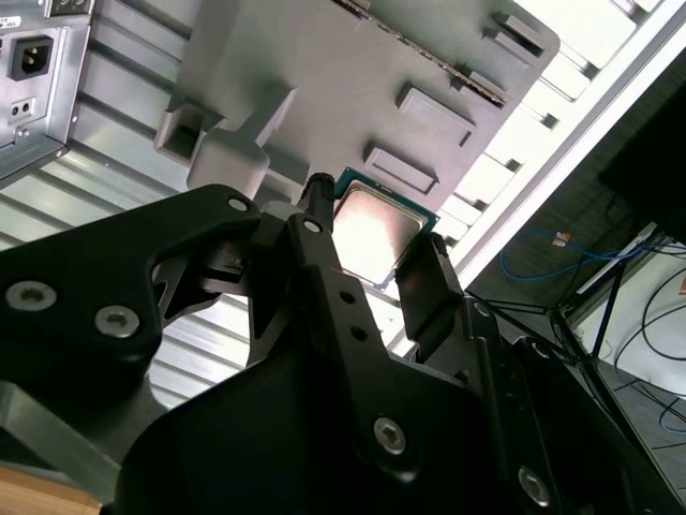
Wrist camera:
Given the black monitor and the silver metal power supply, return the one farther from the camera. The black monitor.
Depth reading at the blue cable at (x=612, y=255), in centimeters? About 129.0 cm.
